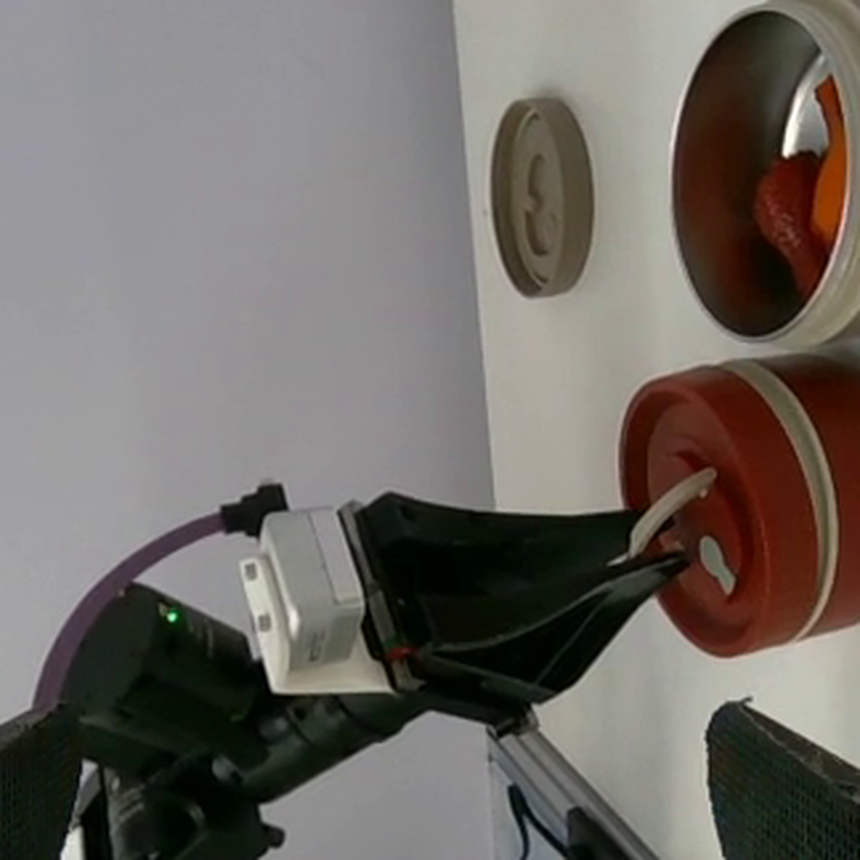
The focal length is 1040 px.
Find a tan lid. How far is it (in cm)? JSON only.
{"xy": [540, 163], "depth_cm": 63.0}
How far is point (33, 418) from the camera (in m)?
0.79
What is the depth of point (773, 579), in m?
0.37
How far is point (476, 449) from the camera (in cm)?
89.4
